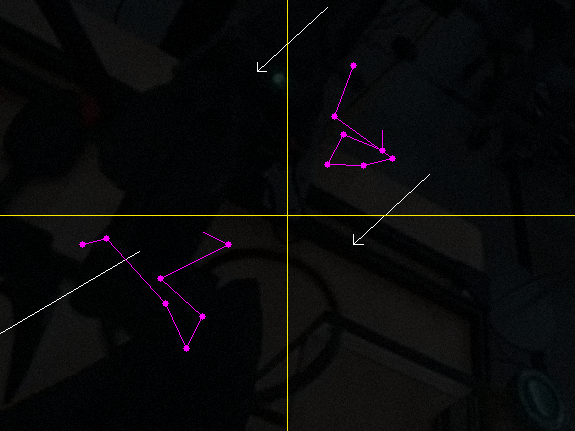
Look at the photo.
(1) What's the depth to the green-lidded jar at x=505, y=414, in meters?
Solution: ~0.420m
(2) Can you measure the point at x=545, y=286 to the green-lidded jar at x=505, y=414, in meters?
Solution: ~2.011m
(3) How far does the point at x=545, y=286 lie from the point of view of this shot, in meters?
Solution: ~2.253m
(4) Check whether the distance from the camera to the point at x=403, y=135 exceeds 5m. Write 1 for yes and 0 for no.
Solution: 0
